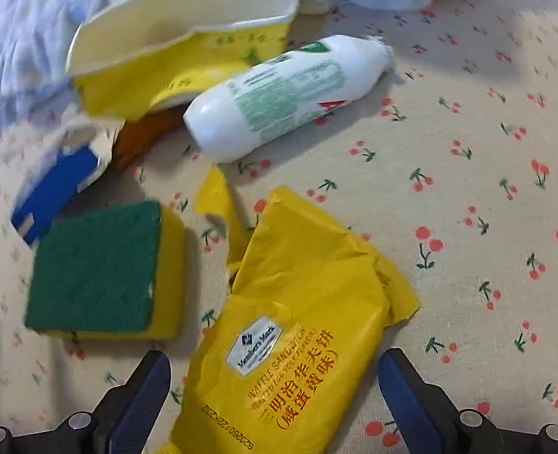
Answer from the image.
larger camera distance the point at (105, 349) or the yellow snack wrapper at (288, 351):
the point at (105, 349)
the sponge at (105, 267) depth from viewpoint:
12.6cm
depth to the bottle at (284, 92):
14.5cm
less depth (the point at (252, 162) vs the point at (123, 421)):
the point at (123, 421)
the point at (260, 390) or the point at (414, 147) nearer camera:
the point at (260, 390)
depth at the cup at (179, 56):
16.7cm
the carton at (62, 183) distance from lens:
15.1cm
